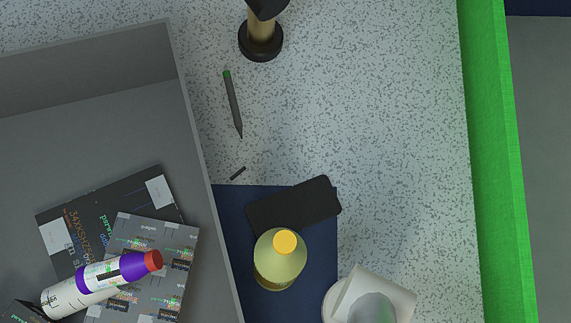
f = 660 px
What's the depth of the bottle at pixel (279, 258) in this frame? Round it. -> 88 cm
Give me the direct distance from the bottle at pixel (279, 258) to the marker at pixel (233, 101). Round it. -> 39 cm
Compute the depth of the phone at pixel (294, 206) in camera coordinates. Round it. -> 114 cm
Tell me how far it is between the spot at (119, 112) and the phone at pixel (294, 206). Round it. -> 35 cm
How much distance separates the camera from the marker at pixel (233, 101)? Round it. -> 118 cm
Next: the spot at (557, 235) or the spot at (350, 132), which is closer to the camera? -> the spot at (350, 132)
